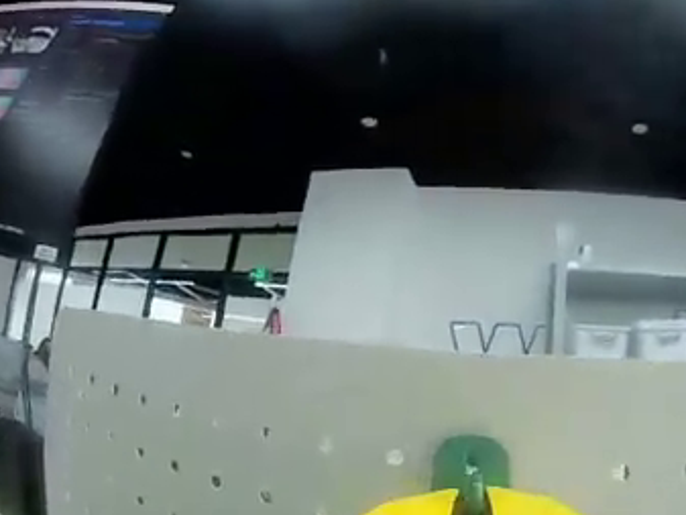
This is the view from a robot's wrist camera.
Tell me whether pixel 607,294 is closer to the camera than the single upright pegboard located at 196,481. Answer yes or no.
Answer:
No
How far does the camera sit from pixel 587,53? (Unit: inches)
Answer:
69.3 inches or so.
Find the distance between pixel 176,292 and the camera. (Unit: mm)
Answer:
4304 millimeters from the camera.
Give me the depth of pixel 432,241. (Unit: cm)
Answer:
I'd say 282.3 centimeters.
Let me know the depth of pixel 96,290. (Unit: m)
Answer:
The camera is 4.812 meters from pixel 96,290.
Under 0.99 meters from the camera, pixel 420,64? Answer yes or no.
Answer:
No
